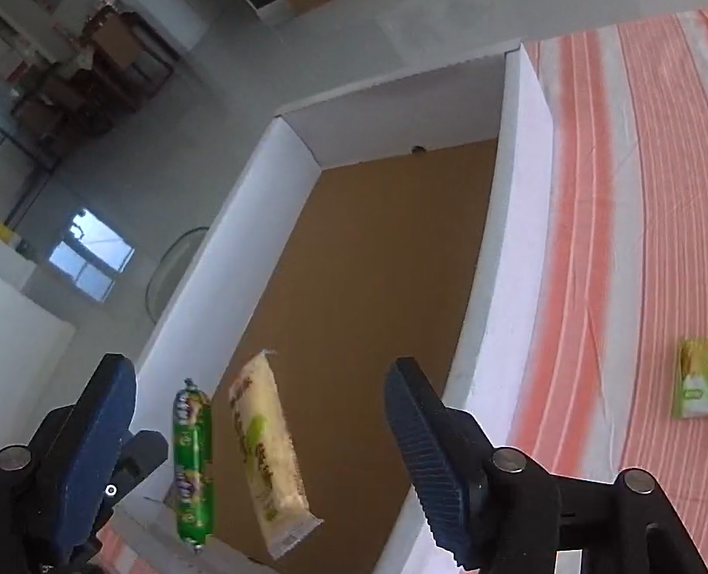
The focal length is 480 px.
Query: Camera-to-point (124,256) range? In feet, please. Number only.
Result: 6.9
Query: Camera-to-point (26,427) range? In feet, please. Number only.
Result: 5.4
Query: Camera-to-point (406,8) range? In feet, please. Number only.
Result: 6.5
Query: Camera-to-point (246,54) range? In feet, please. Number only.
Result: 9.3
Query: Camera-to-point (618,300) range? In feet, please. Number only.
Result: 1.0
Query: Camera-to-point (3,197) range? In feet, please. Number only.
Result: 12.3
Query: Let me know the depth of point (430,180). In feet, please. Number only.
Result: 1.5
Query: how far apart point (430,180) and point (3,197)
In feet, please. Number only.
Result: 16.1
